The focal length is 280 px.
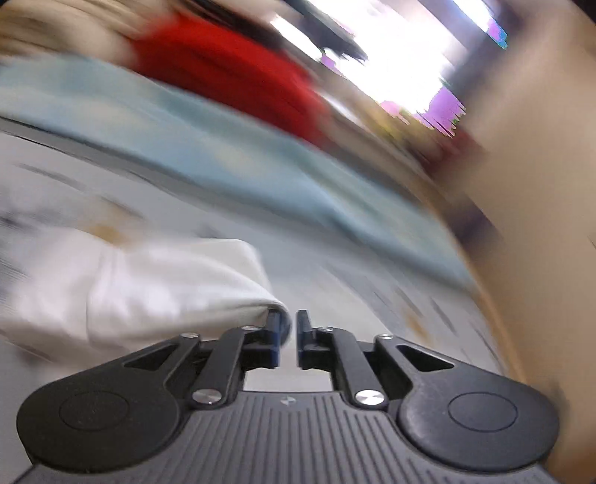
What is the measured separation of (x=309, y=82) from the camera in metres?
0.771

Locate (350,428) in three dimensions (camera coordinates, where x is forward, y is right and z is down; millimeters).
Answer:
(51, 13, 39)

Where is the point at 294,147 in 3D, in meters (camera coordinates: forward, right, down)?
(0.689, 0.010, -0.264)

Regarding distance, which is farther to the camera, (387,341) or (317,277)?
(317,277)

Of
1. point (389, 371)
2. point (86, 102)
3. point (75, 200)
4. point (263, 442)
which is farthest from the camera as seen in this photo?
point (86, 102)

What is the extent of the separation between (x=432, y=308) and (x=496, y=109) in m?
1.300

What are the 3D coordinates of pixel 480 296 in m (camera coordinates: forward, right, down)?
(0.896, 0.744, 0.181)

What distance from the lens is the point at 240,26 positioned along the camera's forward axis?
542 mm

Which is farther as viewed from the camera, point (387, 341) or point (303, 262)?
point (303, 262)

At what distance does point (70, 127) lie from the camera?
35.7 cm

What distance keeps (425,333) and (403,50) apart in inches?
80.69

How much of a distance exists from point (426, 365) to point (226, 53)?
0.666 m

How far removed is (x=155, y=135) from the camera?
0.478 meters

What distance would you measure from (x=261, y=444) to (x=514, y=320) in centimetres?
150.8

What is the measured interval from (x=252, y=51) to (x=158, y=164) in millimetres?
373

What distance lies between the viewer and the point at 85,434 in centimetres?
3.7

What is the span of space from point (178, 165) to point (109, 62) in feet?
1.219

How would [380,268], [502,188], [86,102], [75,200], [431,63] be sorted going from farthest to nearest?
[431,63]
[502,188]
[380,268]
[86,102]
[75,200]

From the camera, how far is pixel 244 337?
102 mm

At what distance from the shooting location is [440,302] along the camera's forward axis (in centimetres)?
73.4

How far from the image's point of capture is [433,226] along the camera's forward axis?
1054mm

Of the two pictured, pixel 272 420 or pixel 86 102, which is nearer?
pixel 272 420

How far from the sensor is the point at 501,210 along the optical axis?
121.7 cm
